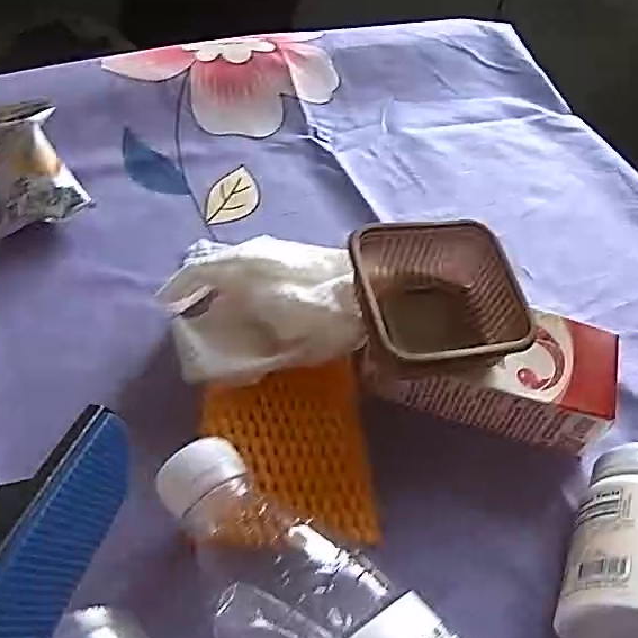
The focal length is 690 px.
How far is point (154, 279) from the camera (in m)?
0.33
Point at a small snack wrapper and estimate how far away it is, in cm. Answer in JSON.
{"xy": [20, 162], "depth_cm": 31.5}
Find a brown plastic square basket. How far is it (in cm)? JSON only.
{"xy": [438, 306], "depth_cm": 30.9}
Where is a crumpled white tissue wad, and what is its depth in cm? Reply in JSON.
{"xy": [264, 306], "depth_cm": 28.5}
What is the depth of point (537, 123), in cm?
52.5
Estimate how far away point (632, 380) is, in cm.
35.1
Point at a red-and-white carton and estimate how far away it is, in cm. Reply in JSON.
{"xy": [527, 386], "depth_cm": 28.8}
